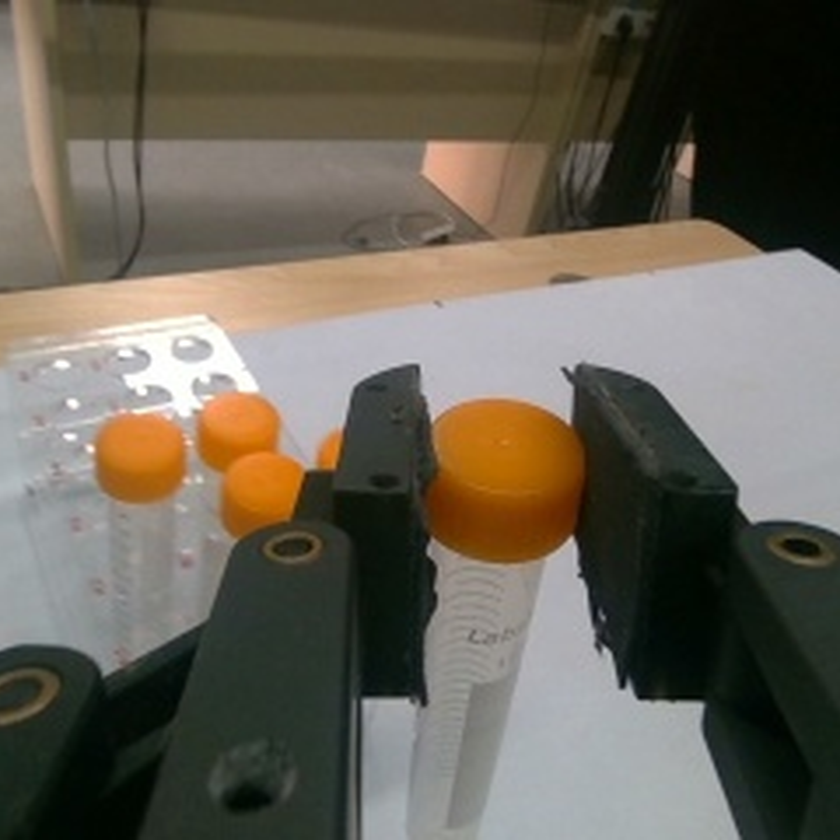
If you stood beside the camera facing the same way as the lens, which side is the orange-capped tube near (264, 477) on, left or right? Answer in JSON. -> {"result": "left"}
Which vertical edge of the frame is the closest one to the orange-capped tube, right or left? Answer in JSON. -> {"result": "left"}
